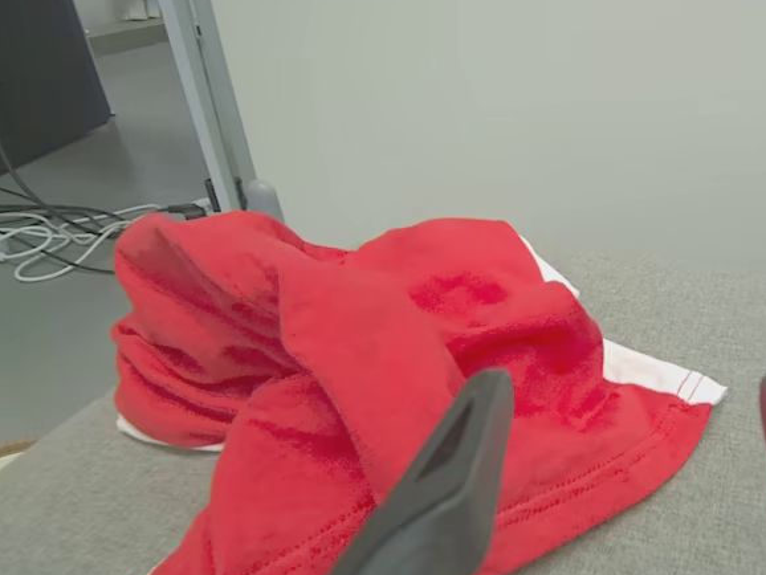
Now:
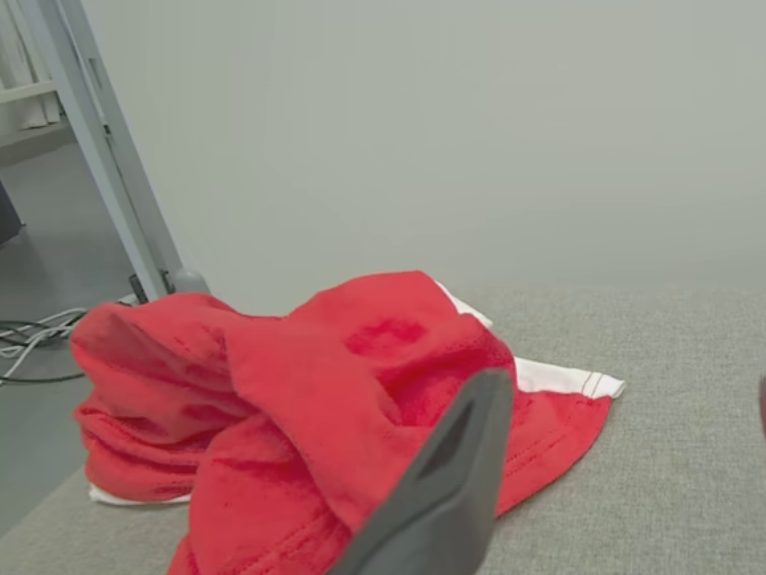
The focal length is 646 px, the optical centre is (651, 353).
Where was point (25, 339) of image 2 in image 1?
[99, 229]
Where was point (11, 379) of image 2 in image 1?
[81, 266]
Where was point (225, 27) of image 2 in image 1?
out of view
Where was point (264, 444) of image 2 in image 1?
[309, 410]
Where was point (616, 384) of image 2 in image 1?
[719, 390]
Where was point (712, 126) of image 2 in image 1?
out of view
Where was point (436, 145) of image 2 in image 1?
[530, 83]
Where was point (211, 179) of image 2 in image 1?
[295, 91]
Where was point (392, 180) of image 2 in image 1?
[479, 116]
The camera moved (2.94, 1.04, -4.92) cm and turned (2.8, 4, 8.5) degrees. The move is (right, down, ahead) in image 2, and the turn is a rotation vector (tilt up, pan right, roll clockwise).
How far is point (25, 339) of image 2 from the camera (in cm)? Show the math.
Match in image 1: (99, 229)
Lens distortion: too large to triangulate
Depth ≈ 116.2 cm
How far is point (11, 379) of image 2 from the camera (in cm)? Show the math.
Match in image 1: (81, 266)
Lens distortion: too large to triangulate
Depth ≈ 108.3 cm
